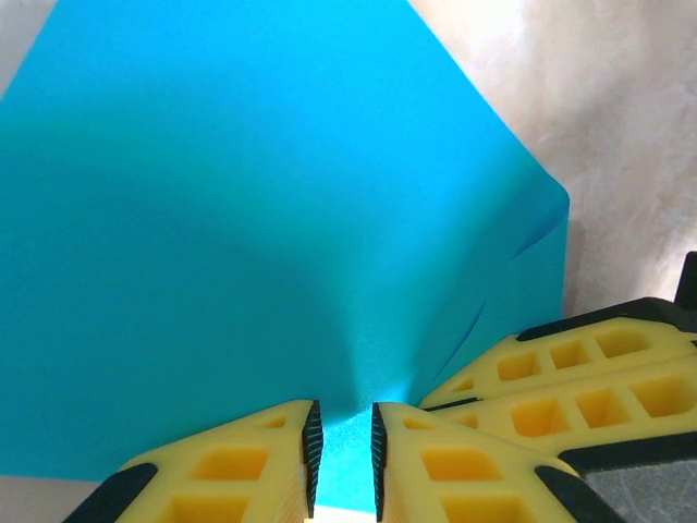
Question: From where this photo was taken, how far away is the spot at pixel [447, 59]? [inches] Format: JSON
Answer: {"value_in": 3.3}

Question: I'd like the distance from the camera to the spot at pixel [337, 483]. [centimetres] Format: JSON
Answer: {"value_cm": 10.3}

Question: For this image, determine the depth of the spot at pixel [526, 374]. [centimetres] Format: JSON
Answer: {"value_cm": 11.2}

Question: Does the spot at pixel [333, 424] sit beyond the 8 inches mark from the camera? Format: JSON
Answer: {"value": false}

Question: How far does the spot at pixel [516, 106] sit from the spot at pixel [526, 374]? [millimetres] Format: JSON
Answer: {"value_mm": 67}

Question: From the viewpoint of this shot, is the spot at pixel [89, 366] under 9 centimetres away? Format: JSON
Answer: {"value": true}

